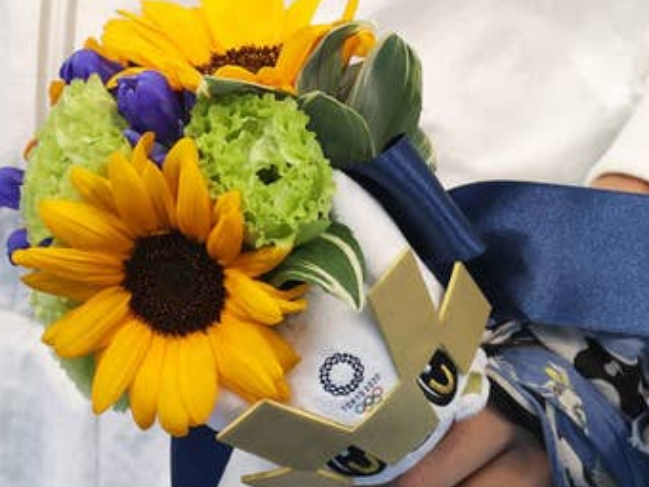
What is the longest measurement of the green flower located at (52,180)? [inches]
3.8 inches
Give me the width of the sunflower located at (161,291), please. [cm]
9.3 centimeters
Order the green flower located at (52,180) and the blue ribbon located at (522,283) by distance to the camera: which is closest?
the green flower
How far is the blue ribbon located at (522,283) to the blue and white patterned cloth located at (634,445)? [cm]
7.5 centimeters
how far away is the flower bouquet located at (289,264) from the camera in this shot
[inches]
26.6 inches
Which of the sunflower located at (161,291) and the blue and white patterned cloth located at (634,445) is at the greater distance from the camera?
the blue and white patterned cloth
